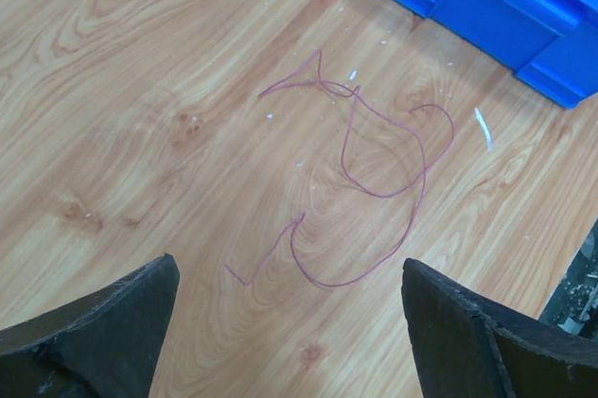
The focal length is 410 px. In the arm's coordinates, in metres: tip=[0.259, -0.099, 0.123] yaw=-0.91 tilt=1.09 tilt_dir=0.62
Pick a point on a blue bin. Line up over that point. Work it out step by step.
Blue bin: pixel (574, 38)
Spot straight below the gripper: (270, 282)
Error right in the image ≈ 0.192 m
Error up in the image ≈ 0.159 m
Image right, in the arm's axes = (cos(yaw), sin(yaw)) = (cos(-0.91), sin(-0.91)) = (0.614, -0.790)
Image up, in the arm's axes = (-sin(yaw), cos(yaw)) = (0.790, 0.614)
Move = error right × image right + error up × image up = 0.192 × (0.614, -0.790) + 0.159 × (0.790, 0.614) = (0.243, -0.054) m
New position = tip + move = (0.259, -0.099) + (0.243, -0.054) = (0.502, -0.153) m
Length of the move = √(0.243² + (-0.054)²) = 0.249 m
Already lined up (within 0.02 m)? 0.249 ≥ 0.02, so no
